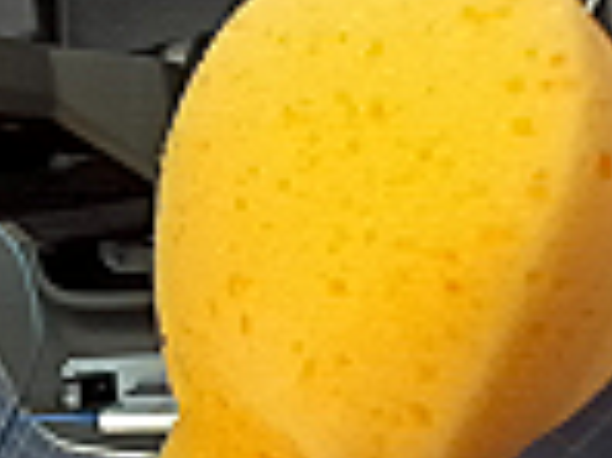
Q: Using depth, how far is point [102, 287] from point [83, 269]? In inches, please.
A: 1.4 in.
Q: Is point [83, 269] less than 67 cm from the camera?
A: Yes.
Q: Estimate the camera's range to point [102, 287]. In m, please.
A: 0.418 m.
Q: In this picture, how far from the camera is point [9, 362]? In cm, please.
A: 46.8 cm.
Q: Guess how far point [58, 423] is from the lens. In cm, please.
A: 45.0 cm.
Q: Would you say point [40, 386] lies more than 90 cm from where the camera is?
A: No.
